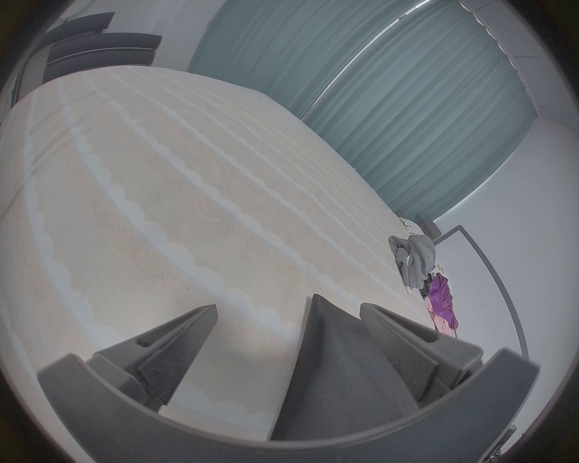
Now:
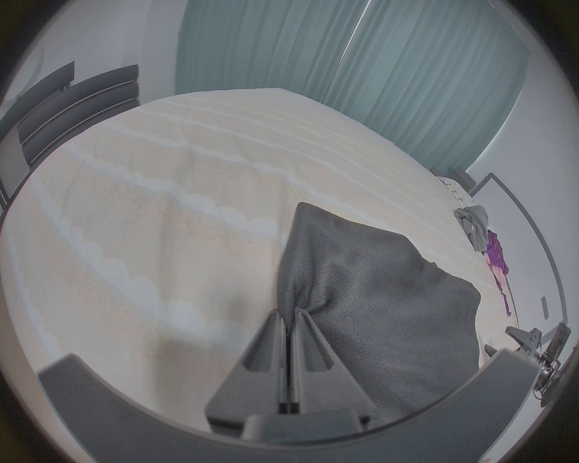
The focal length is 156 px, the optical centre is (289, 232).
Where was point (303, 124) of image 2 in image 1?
[215, 100]
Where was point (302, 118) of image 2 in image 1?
[227, 100]
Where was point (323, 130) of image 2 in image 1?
[232, 109]
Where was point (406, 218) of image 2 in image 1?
[224, 168]
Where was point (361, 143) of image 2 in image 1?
[279, 133]
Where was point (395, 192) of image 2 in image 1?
[252, 156]
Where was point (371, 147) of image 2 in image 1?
[295, 143]
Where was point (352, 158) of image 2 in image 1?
[226, 123]
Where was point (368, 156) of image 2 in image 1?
[266, 136]
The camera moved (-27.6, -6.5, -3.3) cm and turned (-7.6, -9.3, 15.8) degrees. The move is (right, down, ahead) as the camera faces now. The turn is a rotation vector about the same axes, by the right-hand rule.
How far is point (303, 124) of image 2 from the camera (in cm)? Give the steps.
Same point in image 1: (215, 100)
Lens distortion: too large to triangulate
Depth by eye ~ 33.8 cm
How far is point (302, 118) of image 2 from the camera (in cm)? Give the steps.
Same point in image 1: (227, 100)
Lens distortion: too large to triangulate
Depth by eye ~ 38.3 cm
